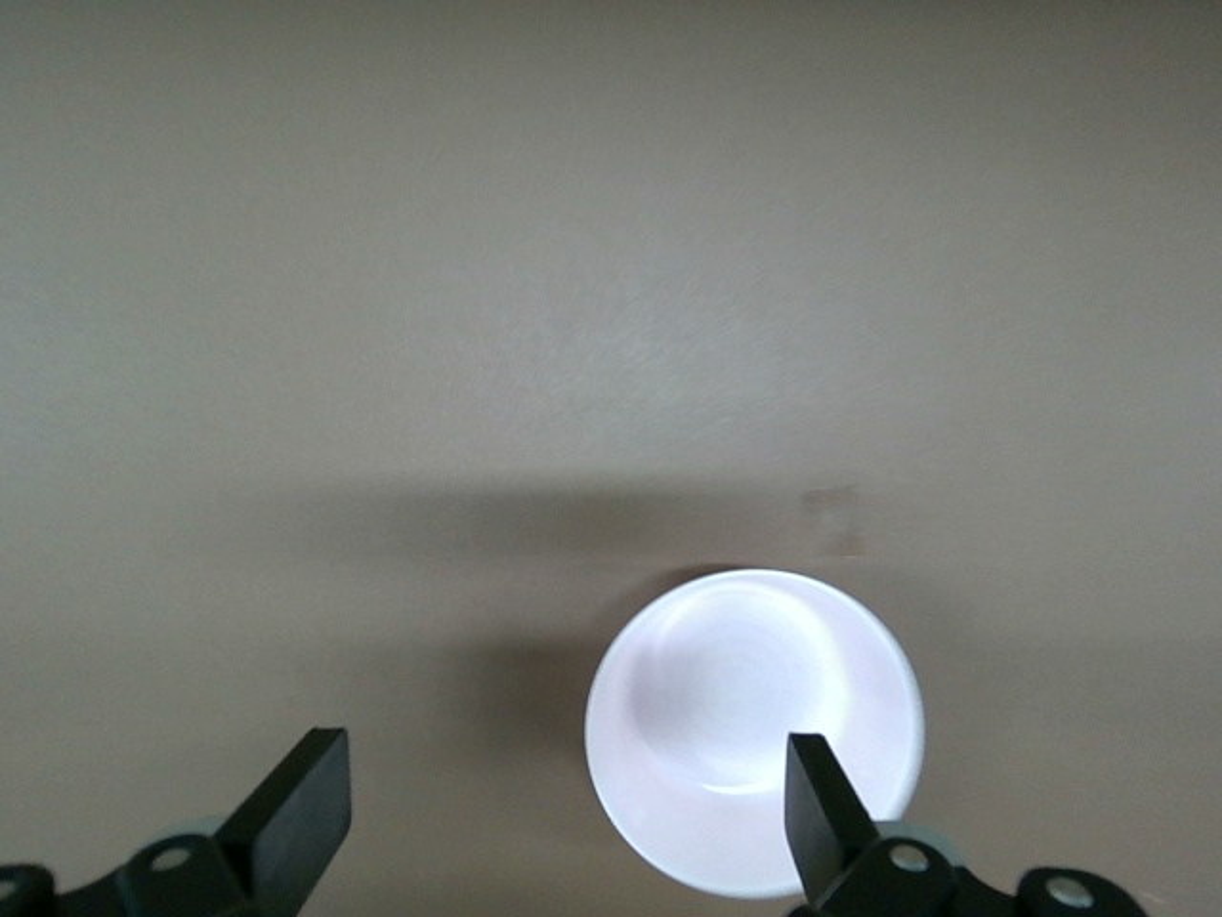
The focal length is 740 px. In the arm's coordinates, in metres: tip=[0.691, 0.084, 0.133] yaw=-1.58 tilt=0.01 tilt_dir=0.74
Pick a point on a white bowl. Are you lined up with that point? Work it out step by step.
White bowl: at (739, 660)
Where the gripper would land: (595, 591)
Offset right in the image ≈ 0.058 m
Offset up in the image ≈ -0.028 m
Image right, in the arm's axes = (cos(yaw), sin(yaw)) = (cos(-1.58), sin(-1.58)) = (-0.009, -1.000)
Image up, in the arm's axes = (-sin(yaw), cos(yaw)) = (1.000, -0.009)
Move = offset right × image right + offset up × image up = 0.058 × (-0.009, -1.000) + (-0.028) × (1.000, -0.009) = (-0.029, -0.058) m
New position = tip + move = (0.691, 0.084) + (-0.029, -0.058) = (0.662, 0.026) m
Distance to move = √((-0.029)² + (-0.058)²) = 0.065 m
Lined up (within 0.02 m)? 0.065 ≥ 0.02, so no
